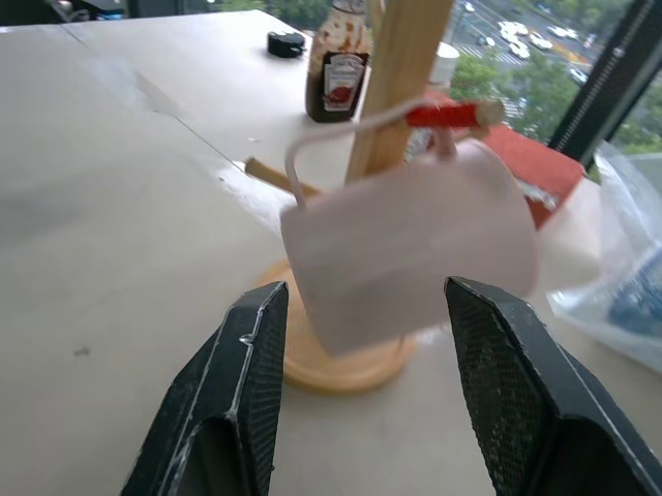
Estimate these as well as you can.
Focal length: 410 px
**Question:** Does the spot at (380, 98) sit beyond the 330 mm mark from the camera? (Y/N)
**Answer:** N

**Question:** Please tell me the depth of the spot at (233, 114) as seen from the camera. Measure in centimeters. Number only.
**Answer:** 49.9

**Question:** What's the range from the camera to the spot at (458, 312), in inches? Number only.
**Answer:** 3.7

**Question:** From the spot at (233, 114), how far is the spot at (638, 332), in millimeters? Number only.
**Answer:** 460

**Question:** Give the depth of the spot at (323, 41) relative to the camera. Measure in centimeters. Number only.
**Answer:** 45.4

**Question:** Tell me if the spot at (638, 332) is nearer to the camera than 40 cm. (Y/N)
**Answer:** Y

